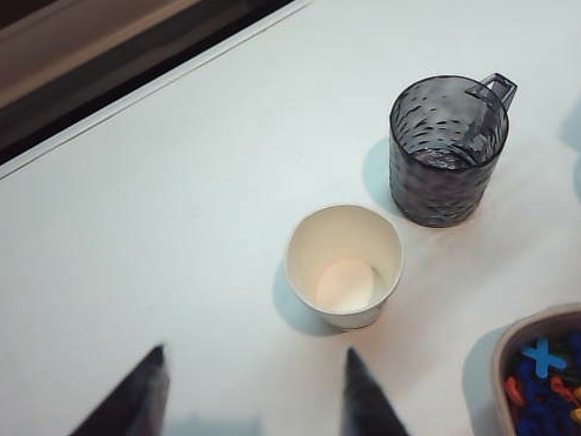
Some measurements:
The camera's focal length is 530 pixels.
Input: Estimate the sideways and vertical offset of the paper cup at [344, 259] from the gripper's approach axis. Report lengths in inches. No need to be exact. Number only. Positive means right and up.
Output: [1, -7]
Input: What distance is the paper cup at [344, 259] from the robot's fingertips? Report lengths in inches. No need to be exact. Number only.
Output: 12
